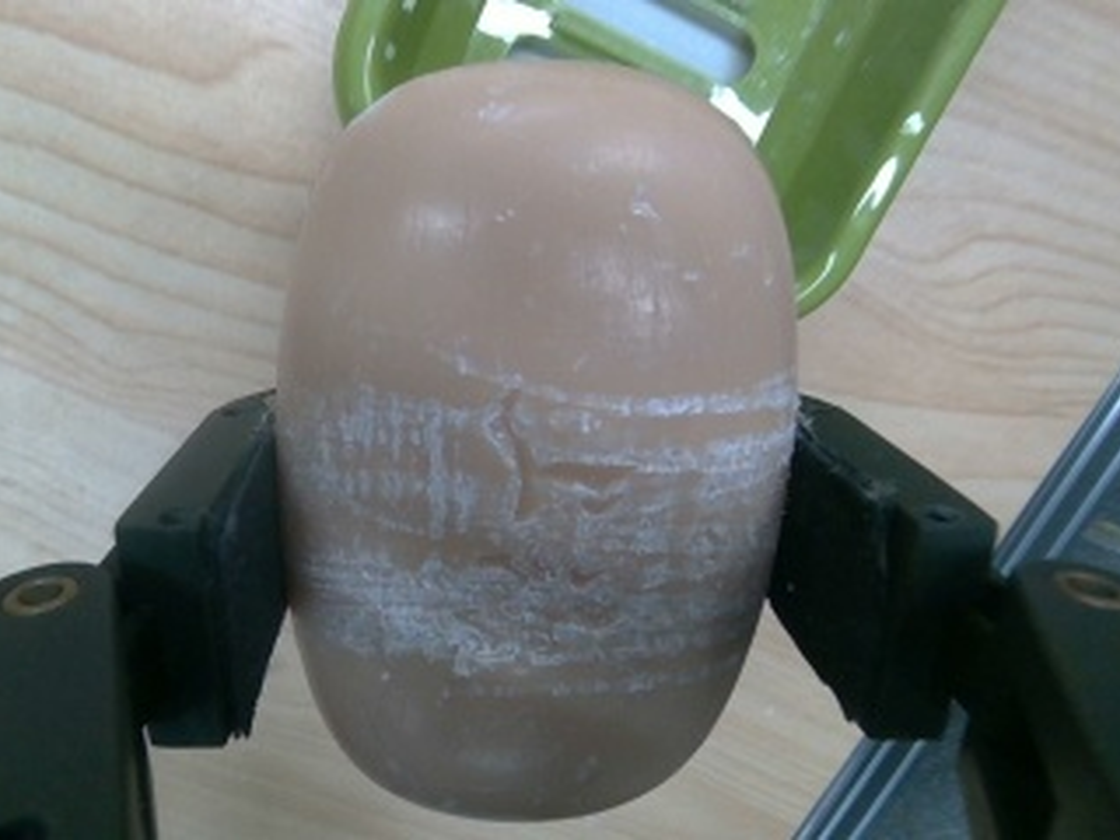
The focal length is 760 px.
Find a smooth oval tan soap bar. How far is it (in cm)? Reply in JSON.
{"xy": [533, 421], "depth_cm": 6.9}
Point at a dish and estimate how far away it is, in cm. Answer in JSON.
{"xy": [859, 106], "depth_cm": 13.3}
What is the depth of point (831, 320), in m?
0.169
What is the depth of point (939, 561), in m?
0.069
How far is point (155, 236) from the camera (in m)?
0.155
